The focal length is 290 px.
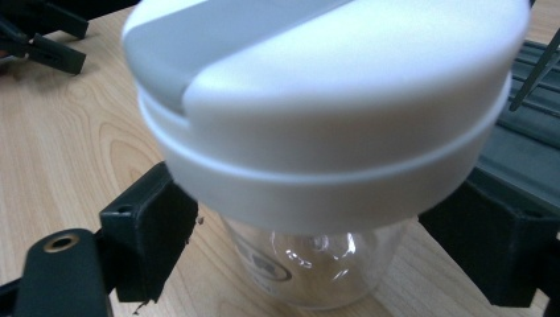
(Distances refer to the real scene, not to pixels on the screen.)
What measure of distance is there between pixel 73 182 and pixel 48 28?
245 millimetres

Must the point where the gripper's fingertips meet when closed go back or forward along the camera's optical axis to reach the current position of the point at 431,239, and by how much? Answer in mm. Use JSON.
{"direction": "forward", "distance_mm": 27}

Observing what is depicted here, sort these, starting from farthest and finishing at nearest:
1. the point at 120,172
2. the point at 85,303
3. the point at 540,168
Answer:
the point at 120,172, the point at 540,168, the point at 85,303

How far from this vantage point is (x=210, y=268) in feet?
0.459

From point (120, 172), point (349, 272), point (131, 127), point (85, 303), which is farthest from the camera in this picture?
point (131, 127)

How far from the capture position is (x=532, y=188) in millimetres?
137

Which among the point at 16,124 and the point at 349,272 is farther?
the point at 16,124

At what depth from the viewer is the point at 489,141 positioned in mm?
153

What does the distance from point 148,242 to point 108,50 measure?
0.330 meters

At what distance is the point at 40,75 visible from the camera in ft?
0.964

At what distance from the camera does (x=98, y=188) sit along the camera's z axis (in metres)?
0.183

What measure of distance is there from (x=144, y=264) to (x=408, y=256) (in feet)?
0.385

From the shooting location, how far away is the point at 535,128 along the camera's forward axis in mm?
147

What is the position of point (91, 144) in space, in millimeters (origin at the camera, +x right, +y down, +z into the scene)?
(-139, -11, 212)

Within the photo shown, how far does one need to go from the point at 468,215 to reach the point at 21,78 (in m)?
0.395

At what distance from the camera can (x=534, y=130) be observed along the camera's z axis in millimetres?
147

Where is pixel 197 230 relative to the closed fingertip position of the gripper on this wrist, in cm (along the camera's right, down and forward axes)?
(-5.3, 3.0, 4.3)

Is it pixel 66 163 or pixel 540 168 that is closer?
pixel 540 168

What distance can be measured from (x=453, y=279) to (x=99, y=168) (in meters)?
0.216

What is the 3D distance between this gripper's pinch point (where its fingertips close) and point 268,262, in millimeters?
42

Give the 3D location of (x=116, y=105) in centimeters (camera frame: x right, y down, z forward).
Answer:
(-13.9, -4.7, 24.5)

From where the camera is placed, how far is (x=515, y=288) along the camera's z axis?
0.065 meters

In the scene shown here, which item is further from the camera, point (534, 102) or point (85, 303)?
point (534, 102)

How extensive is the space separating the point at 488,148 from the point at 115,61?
0.333 meters

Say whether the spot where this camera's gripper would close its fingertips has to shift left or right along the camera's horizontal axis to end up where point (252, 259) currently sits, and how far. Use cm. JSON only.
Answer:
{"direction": "left", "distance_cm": 2.1}

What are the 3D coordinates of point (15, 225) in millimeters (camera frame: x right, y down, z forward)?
(-157, 39, 170)

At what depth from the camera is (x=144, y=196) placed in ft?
0.226
